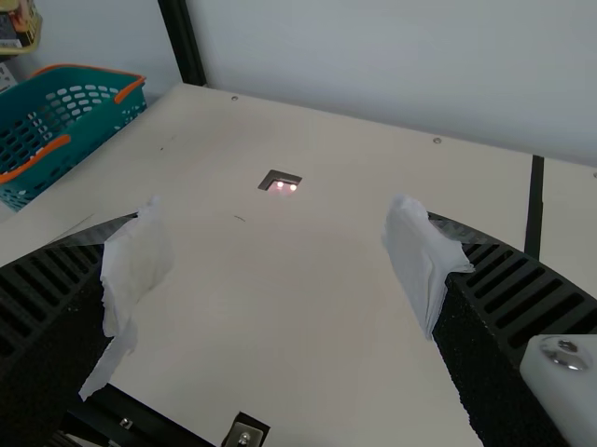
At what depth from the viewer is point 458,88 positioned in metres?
0.652

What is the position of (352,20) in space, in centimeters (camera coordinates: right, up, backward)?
(9.5, 36.5, -65.1)

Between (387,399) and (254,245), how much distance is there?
0.899 ft

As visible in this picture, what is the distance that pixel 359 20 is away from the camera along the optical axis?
645 millimetres

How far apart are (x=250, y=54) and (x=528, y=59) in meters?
0.530

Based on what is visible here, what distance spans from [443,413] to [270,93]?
71.1 cm

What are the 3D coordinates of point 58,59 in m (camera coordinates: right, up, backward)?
(-0.728, 0.497, -1.093)

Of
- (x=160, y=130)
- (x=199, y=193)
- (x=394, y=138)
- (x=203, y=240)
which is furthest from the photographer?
(x=160, y=130)

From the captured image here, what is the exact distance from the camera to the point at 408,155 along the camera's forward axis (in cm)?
64.9

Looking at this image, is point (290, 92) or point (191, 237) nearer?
point (191, 237)

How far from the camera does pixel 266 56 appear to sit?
0.780 metres

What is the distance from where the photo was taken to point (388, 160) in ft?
2.118

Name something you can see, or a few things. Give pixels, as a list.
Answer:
- basket (70, 122)

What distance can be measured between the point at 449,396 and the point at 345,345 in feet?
0.408

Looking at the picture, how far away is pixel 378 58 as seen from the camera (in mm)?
677

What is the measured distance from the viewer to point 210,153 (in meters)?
0.697

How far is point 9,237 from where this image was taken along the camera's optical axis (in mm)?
595

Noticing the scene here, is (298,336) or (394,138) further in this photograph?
(394,138)
